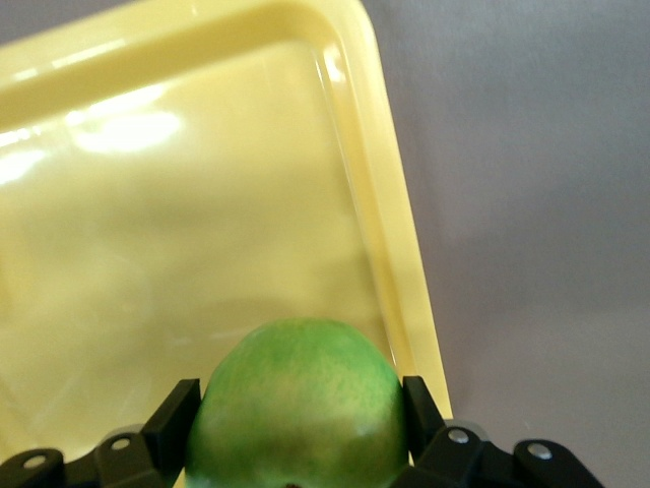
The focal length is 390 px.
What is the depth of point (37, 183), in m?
0.20
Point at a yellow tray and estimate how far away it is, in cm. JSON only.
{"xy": [204, 188], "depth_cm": 19.7}
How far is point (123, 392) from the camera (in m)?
0.24
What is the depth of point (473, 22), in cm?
17.2
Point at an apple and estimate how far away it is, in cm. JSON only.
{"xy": [301, 411], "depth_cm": 11.6}
